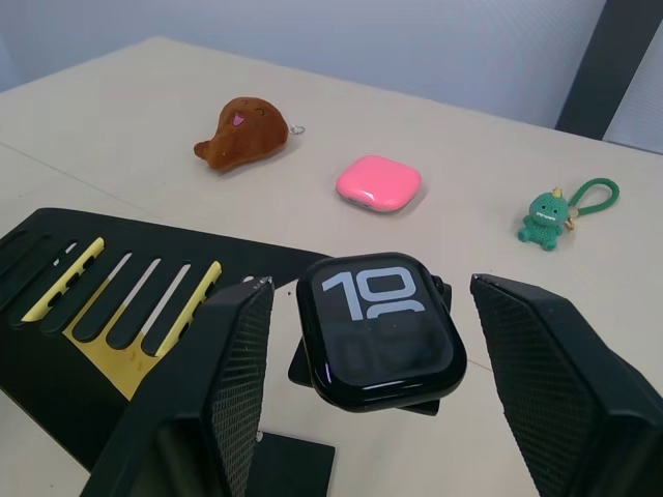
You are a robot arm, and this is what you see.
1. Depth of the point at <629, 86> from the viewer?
59.8 cm.
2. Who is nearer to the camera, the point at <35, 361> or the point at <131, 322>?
The point at <131, 322>.
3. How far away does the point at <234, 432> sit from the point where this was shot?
7.0 cm.
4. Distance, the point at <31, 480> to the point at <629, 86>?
80.5 cm.
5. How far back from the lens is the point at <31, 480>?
22.8 cm.
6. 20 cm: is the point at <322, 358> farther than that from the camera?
No.
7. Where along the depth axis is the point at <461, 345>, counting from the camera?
9.3 cm.
